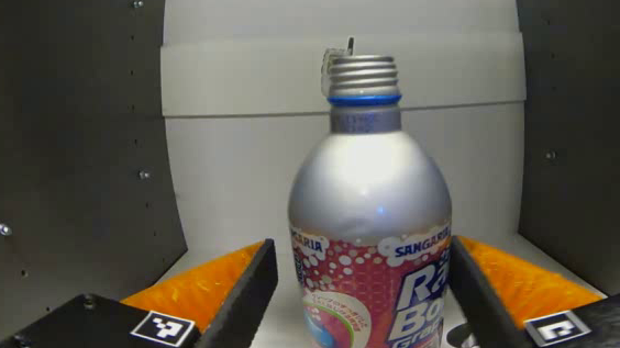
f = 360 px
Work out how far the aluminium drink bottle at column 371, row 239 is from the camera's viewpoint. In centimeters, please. ~11.0 cm.
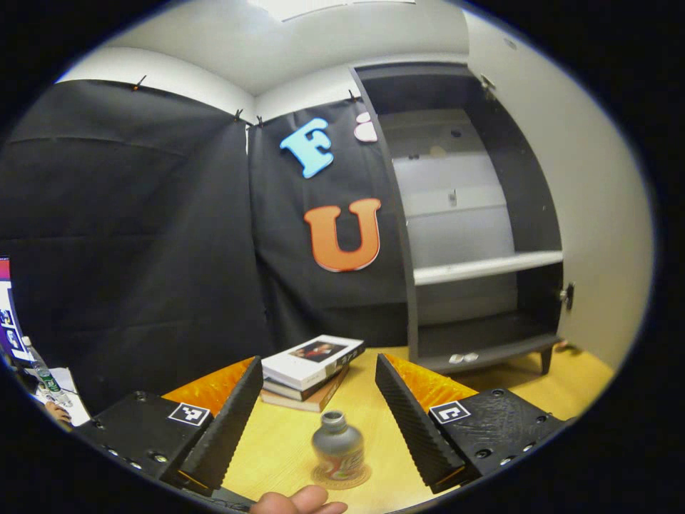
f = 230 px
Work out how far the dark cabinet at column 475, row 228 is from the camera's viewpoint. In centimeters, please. ~56.8 cm.
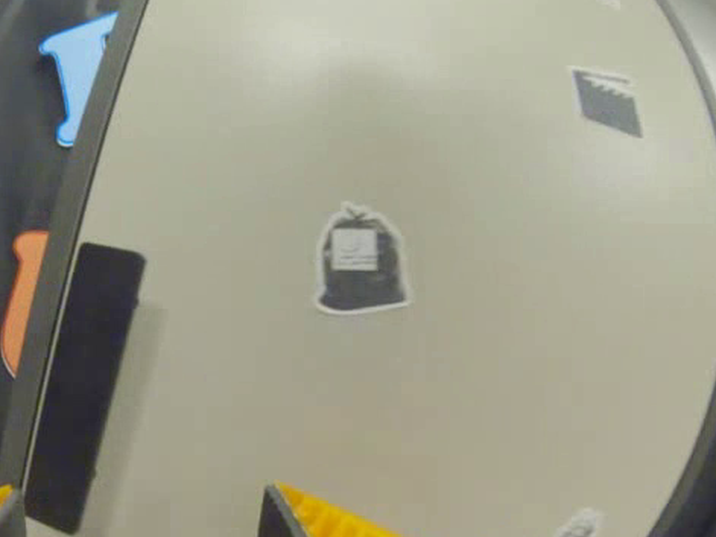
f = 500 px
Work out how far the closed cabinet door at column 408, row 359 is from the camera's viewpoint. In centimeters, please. ~18.7 cm.
